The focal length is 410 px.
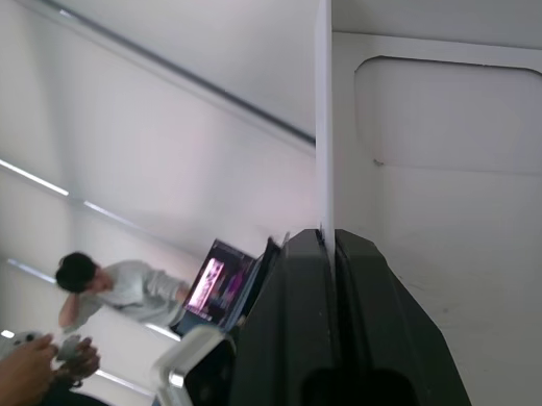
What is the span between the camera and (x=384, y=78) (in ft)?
0.466

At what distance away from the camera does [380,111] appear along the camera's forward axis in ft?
0.443

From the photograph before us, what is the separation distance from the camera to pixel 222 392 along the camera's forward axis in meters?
0.227

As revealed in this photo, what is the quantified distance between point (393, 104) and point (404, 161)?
0.073 feet

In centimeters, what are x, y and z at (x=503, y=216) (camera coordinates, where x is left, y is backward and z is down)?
(-7.2, -12.3, 0.4)

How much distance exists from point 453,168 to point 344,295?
0.079 meters

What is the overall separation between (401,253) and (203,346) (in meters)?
0.153

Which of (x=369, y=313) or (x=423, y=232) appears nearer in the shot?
(x=369, y=313)

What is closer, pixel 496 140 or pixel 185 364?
pixel 496 140

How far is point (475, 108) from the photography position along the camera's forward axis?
0.142 meters

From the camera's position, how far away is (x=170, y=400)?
0.214 meters

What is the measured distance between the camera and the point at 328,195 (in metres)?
0.091

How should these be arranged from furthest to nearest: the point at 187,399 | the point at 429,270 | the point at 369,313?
the point at 187,399, the point at 429,270, the point at 369,313

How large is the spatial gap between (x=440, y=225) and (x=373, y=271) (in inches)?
2.19

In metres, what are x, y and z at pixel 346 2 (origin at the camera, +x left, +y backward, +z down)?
(-0.025, -0.135, -0.066)

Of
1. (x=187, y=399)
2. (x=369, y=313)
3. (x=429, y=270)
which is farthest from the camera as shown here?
(x=187, y=399)

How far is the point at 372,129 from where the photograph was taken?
13.1 cm

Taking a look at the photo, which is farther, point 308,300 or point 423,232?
point 423,232

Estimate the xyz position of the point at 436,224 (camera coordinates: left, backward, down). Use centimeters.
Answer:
(-4.8, -11.9, 0.6)

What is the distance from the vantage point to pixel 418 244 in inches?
4.54

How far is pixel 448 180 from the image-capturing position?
12.8cm

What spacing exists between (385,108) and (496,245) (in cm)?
5.5
